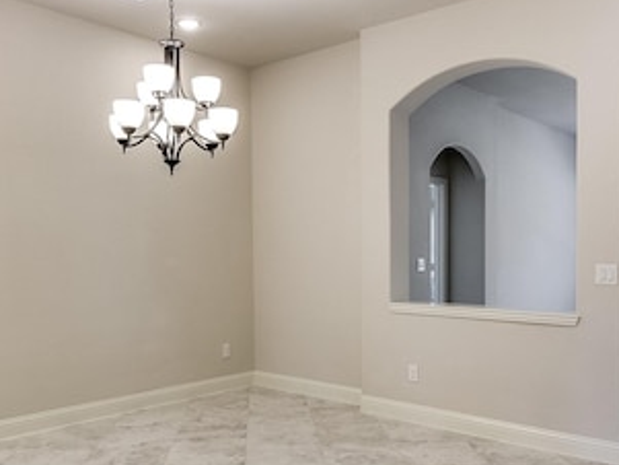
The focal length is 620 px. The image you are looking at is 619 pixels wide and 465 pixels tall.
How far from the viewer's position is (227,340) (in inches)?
224

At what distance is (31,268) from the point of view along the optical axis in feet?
14.4

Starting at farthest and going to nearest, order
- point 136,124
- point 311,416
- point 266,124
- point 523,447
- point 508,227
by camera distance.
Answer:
point 508,227 → point 266,124 → point 311,416 → point 523,447 → point 136,124

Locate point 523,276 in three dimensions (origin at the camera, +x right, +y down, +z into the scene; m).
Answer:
(2.73, 0.58, 7.93)

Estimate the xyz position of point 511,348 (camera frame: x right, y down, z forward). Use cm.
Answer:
(137, 80, 422)

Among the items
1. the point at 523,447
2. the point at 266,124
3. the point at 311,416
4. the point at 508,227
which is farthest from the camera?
the point at 508,227

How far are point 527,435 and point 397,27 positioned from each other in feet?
10.3

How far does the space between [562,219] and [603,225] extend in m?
5.56

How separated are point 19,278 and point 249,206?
89.2 inches

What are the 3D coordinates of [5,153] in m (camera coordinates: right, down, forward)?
(-2.14, -0.55, 4.29)

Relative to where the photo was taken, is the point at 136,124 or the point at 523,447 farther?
the point at 523,447

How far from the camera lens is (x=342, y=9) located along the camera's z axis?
180 inches

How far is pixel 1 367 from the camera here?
4.21m

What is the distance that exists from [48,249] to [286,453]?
2266mm

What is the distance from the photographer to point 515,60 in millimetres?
4324

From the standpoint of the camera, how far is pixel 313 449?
4035mm

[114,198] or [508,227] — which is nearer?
[114,198]

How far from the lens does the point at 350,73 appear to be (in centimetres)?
529

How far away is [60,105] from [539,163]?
6356 mm

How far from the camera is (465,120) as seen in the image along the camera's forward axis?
6.93 meters

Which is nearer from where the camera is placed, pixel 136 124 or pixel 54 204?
pixel 136 124

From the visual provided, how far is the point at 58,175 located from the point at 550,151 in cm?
682

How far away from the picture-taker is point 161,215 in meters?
5.21
